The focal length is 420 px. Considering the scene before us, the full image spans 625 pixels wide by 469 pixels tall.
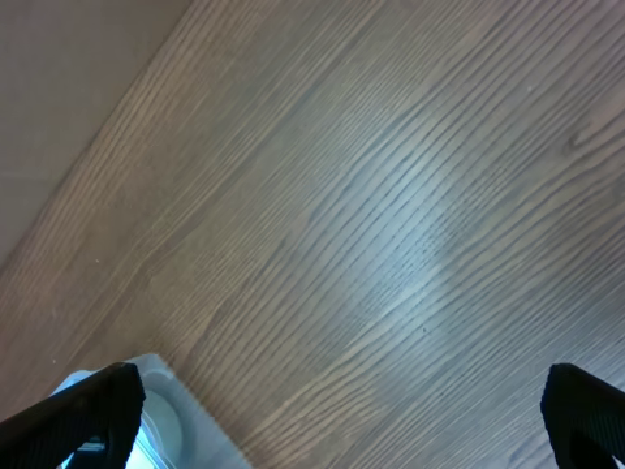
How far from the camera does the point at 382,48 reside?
385mm

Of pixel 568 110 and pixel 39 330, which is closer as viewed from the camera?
pixel 568 110

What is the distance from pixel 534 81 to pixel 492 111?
0.040m

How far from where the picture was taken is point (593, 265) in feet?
1.087

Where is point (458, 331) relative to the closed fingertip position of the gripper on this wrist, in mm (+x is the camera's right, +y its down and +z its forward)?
(127, 53, 277)

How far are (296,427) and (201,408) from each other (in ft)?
0.372

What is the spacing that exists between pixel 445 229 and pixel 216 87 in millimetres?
276

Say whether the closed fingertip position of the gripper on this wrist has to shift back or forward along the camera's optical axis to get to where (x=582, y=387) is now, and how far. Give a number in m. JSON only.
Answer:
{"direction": "back", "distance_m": 0.017}

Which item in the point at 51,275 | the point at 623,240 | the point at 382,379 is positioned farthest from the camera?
the point at 51,275

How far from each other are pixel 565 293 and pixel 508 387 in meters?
0.095

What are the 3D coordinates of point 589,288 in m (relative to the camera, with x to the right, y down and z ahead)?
(0.228, 0.045, 0.333)

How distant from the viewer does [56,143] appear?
1.582ft

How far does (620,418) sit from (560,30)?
0.365 m

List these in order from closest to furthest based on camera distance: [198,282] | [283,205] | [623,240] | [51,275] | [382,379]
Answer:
[623,240] → [382,379] → [283,205] → [198,282] → [51,275]

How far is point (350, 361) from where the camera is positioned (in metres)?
0.409

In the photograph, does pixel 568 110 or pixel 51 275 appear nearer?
pixel 568 110

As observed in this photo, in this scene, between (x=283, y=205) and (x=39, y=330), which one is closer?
(x=283, y=205)

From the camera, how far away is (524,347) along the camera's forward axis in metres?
0.353

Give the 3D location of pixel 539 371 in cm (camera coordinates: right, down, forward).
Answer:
(19.5, 11.8, 34.9)

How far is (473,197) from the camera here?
0.363 meters

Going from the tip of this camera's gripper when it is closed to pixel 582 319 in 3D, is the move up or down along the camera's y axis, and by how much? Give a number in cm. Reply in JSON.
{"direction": "down", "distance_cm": 3.6}

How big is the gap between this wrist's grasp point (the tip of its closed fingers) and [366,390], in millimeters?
334

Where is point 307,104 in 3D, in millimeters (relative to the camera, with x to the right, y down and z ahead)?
(-4, -127, 413)

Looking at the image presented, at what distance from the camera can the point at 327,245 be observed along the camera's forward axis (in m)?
0.412

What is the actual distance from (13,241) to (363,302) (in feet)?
1.502

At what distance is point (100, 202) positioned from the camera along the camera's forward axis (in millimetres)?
510

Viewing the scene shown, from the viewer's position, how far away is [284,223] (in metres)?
0.428
